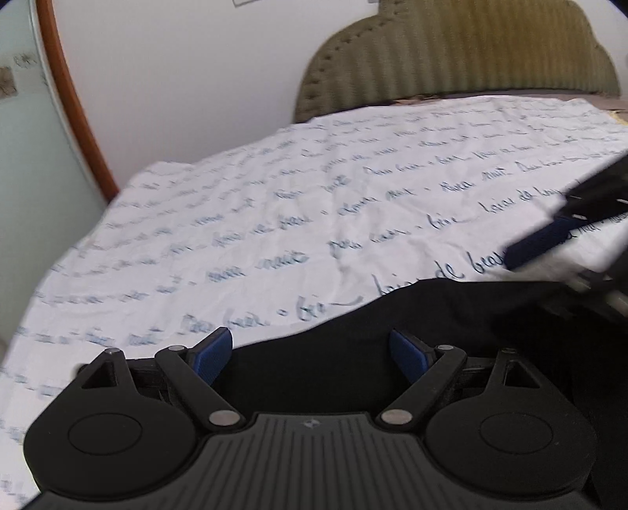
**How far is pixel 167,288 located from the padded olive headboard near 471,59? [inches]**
47.9 inches

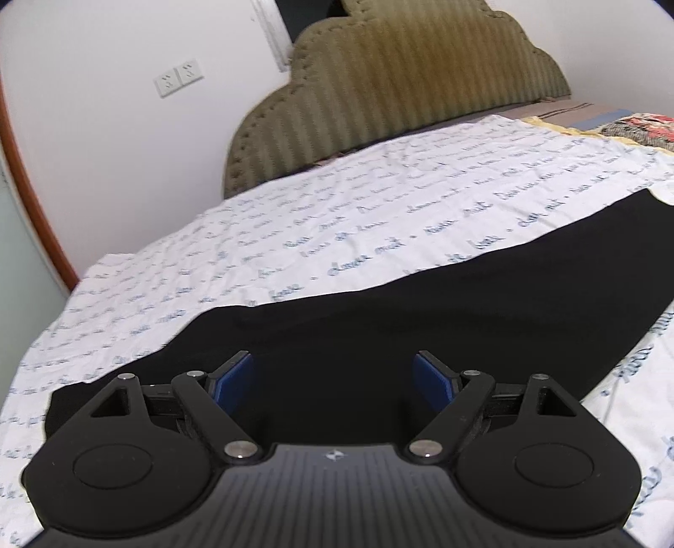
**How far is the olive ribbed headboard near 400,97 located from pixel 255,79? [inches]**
22.6 inches

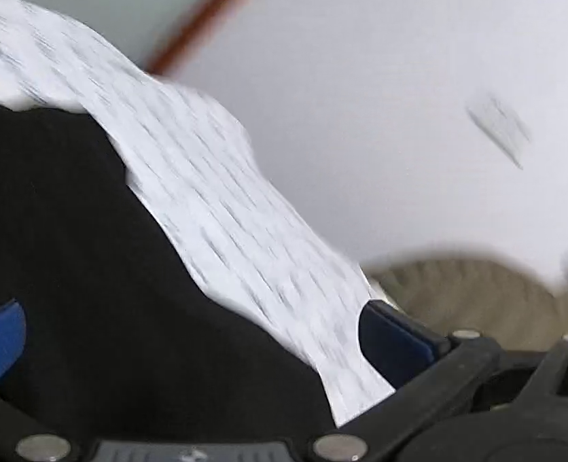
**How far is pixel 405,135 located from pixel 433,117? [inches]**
3.4 inches

